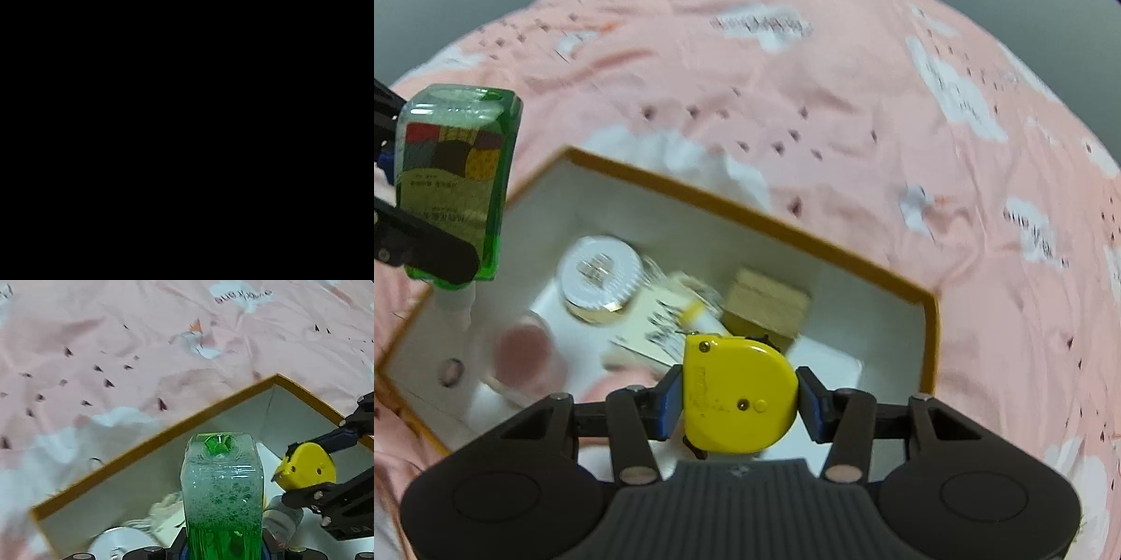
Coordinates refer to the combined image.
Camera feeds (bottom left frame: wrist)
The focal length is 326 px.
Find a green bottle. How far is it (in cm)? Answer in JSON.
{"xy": [223, 516], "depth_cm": 11.3}
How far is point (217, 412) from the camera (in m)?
0.319
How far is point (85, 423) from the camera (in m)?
0.318
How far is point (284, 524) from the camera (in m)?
0.251
